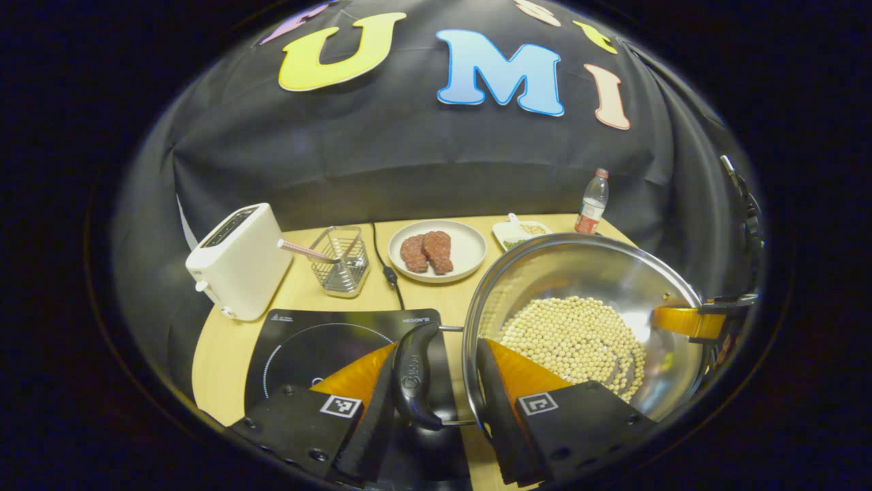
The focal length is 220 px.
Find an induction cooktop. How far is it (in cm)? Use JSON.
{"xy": [320, 341], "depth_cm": 25.0}
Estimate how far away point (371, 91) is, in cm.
39.0
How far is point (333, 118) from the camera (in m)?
0.416
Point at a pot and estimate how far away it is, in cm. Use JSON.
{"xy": [579, 320], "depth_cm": 18.6}
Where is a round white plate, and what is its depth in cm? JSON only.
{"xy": [463, 242], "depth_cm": 53.2}
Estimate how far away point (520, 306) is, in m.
0.203
